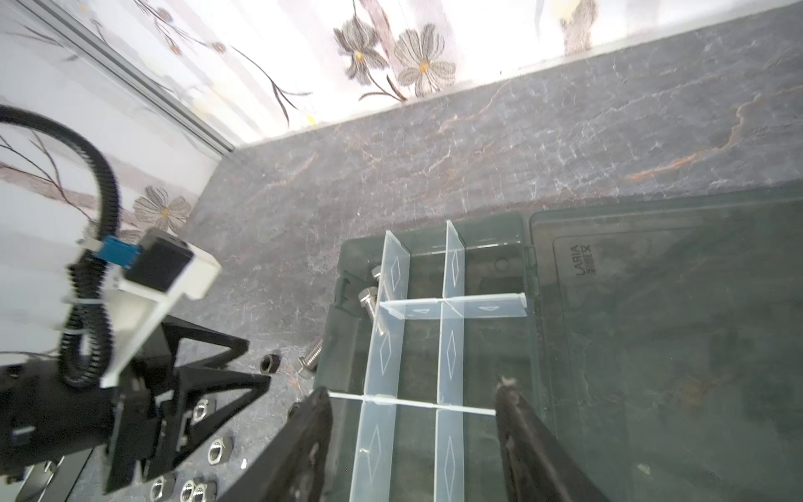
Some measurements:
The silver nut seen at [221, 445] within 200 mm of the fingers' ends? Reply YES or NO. NO
